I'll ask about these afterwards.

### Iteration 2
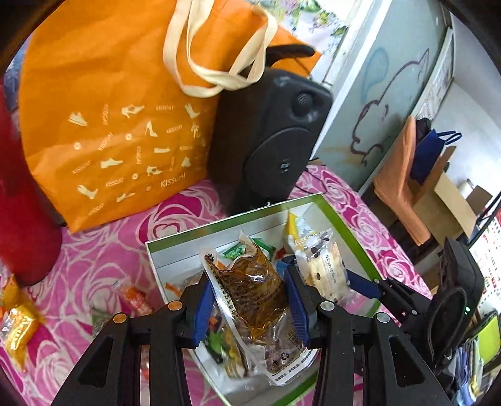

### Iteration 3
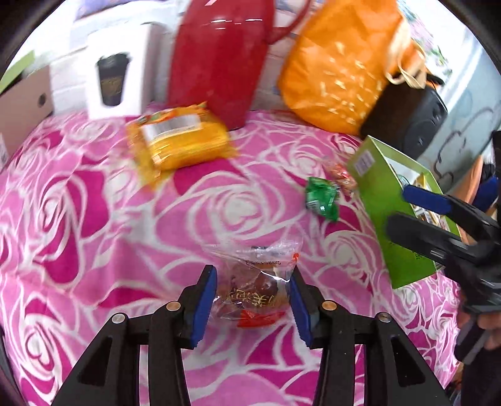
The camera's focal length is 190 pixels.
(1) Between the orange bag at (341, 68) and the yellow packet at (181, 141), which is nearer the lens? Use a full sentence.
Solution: From the camera's viewpoint, the closer of the yellow packet at (181, 141) and the orange bag at (341, 68) is the yellow packet.
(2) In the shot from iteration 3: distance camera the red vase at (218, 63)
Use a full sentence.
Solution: The red vase at (218, 63) has a depth from the camera of 17.3 cm.
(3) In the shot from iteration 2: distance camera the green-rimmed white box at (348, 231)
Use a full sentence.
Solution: Relative to the camera, the green-rimmed white box at (348, 231) sits at a depth of 28.8 cm.
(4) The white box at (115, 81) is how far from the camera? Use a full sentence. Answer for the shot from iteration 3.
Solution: Looking through the camera, the white box at (115, 81) is about 16.2 cm away.
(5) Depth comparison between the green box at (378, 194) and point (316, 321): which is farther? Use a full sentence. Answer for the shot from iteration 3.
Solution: Comparing how far the green box at (378, 194) and point (316, 321) are from the camera, the farther is the green box at (378, 194).
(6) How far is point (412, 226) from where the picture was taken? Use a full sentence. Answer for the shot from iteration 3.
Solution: The z-distance from the camera to point (412, 226) is 8.0 cm.
